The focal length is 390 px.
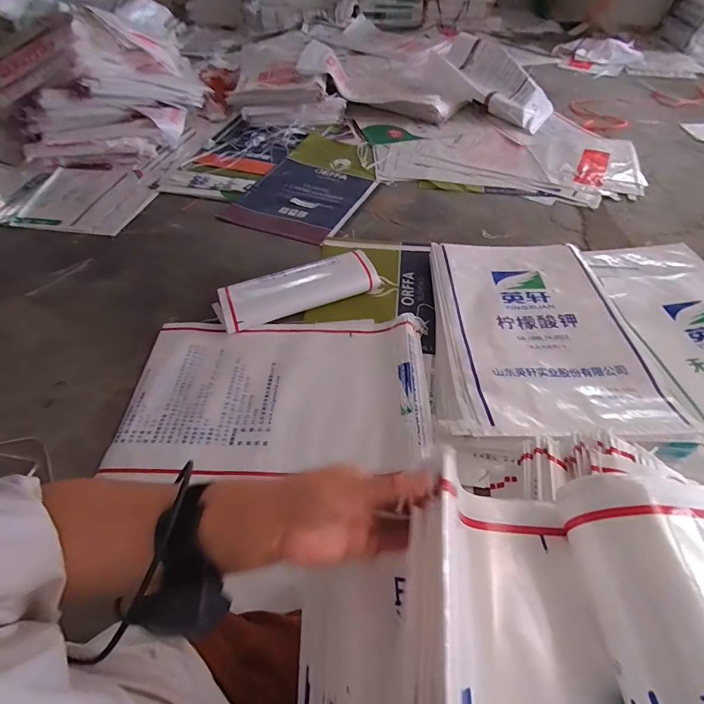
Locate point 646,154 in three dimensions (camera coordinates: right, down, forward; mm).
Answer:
(1499, -1008, 1982)

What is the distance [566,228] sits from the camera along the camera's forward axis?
1.595 m

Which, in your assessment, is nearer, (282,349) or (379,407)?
(379,407)

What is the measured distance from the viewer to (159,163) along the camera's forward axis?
196.1 cm

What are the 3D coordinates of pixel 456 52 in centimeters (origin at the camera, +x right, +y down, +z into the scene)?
(62.5, -178.5, 231.4)

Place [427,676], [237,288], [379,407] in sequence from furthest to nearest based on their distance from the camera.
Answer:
[237,288], [379,407], [427,676]

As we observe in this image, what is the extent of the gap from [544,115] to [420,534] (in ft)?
8.616

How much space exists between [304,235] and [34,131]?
153.5 centimetres

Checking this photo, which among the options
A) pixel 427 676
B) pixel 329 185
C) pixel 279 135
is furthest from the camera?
pixel 279 135

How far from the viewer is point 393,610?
33.0 cm

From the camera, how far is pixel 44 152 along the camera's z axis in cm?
198.2

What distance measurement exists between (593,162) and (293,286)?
165.2 cm

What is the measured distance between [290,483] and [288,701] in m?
0.262

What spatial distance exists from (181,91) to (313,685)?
2.702 meters

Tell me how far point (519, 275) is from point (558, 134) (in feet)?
4.763

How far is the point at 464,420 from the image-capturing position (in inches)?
36.14

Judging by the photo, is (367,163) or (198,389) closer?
(198,389)

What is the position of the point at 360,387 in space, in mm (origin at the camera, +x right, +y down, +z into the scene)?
(22, 90, 992)

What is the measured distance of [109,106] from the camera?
6.548 ft

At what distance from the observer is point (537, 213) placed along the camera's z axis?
1.669 meters

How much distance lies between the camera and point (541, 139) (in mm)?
2138

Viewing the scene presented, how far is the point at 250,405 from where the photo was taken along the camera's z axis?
1028 millimetres

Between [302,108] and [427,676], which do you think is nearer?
[427,676]
